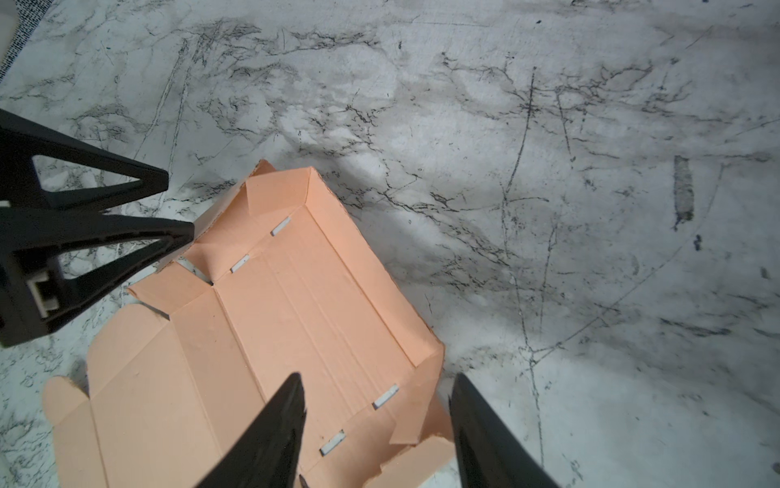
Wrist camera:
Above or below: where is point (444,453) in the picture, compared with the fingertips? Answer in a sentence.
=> In the picture, point (444,453) is below the fingertips.
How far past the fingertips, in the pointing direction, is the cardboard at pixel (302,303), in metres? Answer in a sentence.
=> Along the tool axis, the cardboard at pixel (302,303) sits beyond the tool tip by 0.102 m.
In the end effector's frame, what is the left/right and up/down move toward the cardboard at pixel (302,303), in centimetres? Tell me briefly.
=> You'd move 6.1 cm left and 4.8 cm down.
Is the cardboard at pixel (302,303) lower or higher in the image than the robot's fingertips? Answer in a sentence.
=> The cardboard at pixel (302,303) is higher in the image.
